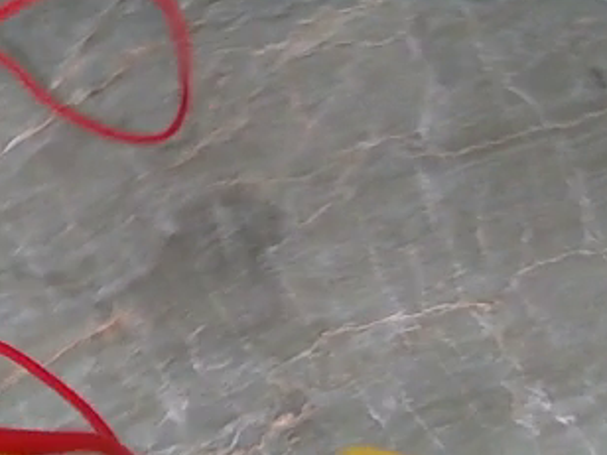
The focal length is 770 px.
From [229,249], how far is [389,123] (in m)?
0.047

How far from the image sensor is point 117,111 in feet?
0.574

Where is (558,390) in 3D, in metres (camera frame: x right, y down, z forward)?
(0.056, 0.037, 0.185)

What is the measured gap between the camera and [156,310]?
17.5 centimetres

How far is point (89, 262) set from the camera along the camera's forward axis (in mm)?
174

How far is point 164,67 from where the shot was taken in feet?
0.579

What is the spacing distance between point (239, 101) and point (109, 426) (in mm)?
81

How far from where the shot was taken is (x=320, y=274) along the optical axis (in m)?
0.180

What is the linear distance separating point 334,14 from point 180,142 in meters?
0.047

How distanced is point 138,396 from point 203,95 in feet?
0.233

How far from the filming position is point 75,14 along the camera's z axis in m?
0.174

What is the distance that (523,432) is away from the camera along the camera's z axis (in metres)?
0.184

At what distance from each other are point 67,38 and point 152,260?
5.6 cm

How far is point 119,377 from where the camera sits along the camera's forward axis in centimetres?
17.4

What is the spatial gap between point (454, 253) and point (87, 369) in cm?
8.8

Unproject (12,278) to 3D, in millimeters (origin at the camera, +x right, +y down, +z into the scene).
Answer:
(-67, 12, 172)

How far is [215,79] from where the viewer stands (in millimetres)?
178

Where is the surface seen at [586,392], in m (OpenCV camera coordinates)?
(0.062, 0.037, 0.186)
